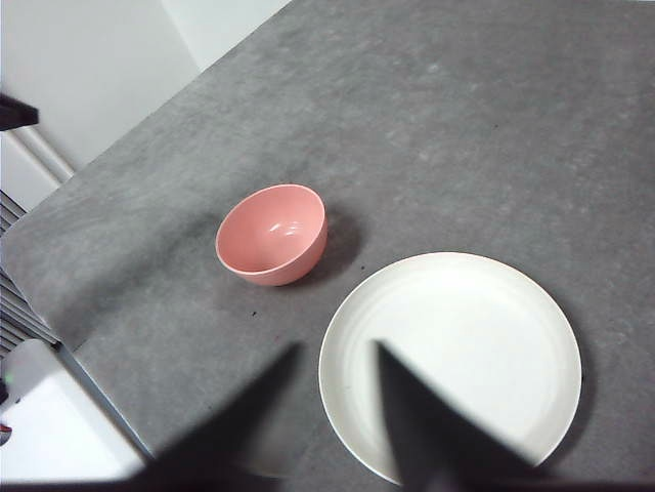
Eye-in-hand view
the bowl at (272, 235) z-depth: 20.9 inches
measured depth of the point at (173, 97): 33.2 inches
depth reading for the point at (316, 325): 17.7 inches
the point at (217, 333)/the point at (251, 44) farther from lens: the point at (251, 44)
